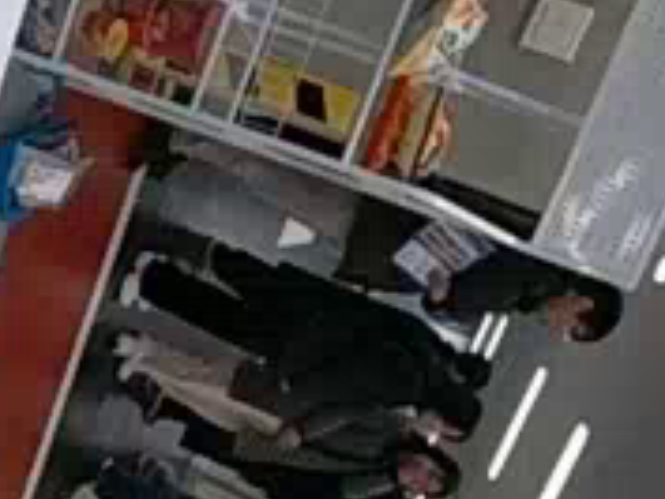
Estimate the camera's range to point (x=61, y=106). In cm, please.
235.8 cm
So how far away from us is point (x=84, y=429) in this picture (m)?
3.682 m
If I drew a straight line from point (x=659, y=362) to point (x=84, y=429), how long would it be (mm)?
3744 mm
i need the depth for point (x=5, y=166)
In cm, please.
200.3 cm
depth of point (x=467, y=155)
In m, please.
2.119 m
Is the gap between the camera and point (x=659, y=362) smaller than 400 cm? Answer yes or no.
no
